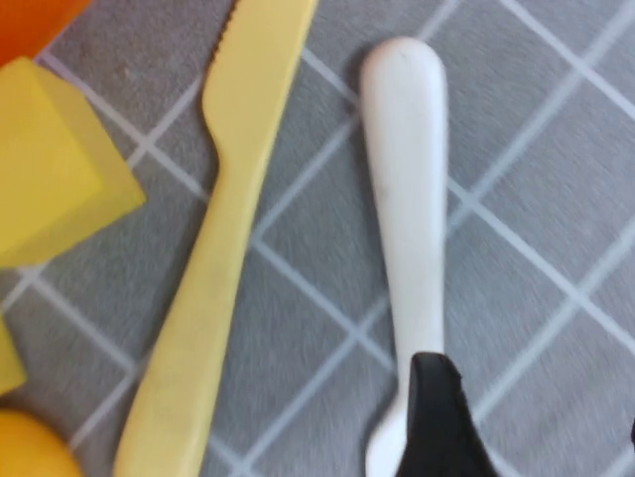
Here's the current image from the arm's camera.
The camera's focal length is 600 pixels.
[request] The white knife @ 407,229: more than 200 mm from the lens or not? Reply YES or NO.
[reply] NO.
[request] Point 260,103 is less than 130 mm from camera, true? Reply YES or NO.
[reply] NO.
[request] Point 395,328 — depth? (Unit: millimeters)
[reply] 169
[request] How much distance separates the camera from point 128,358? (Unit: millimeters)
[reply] 169
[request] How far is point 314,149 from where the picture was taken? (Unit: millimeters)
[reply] 171
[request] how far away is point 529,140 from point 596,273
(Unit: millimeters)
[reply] 42
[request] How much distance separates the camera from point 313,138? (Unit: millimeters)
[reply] 171
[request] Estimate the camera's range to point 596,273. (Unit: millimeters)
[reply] 170
